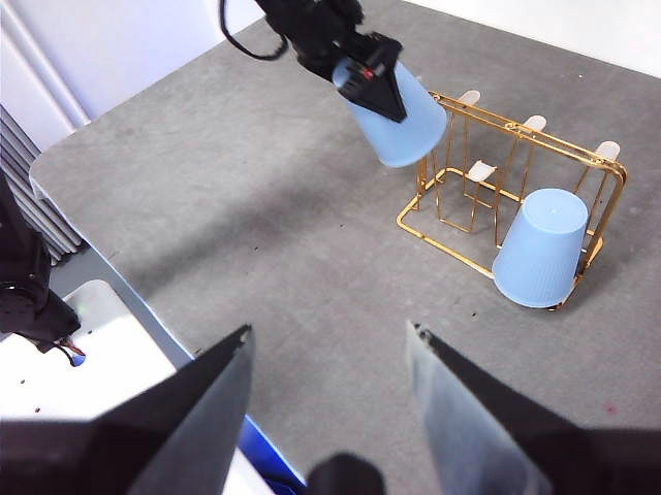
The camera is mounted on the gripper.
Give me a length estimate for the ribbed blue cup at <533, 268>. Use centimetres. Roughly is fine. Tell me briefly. 13 cm, roughly.
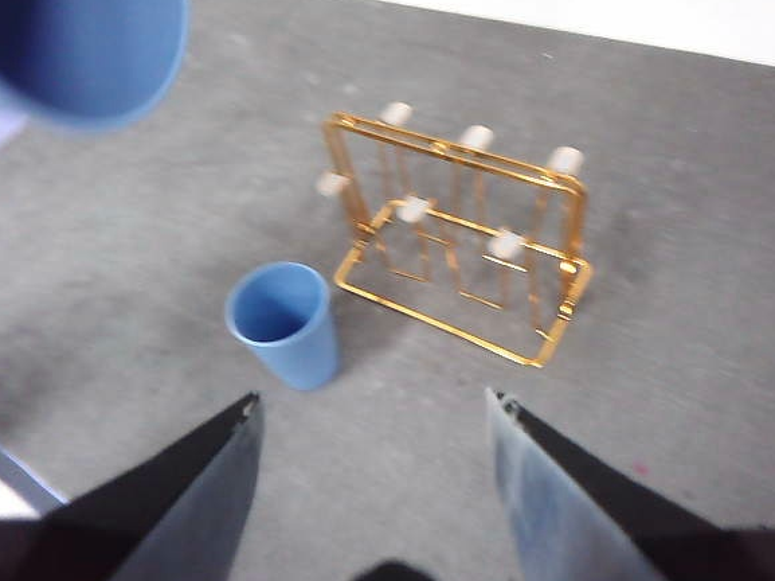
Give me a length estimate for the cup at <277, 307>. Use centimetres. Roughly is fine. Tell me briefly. 11 cm, roughly.
